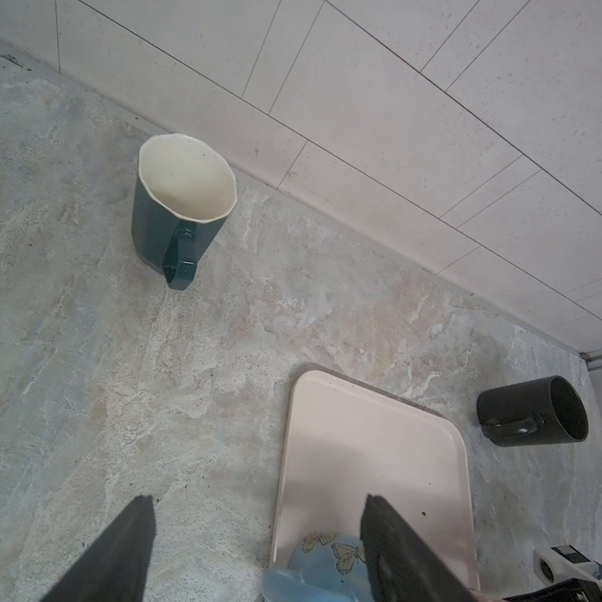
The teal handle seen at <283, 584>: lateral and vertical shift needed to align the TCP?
Right 0.8 inches, then down 7.6 inches
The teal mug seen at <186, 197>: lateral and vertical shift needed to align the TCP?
Left 2.8 inches, then up 1.5 inches
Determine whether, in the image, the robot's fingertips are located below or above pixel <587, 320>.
Below
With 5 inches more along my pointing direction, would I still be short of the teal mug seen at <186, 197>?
Yes
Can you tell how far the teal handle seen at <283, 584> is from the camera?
10.0 inches
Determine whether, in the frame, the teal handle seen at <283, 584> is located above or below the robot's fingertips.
Below
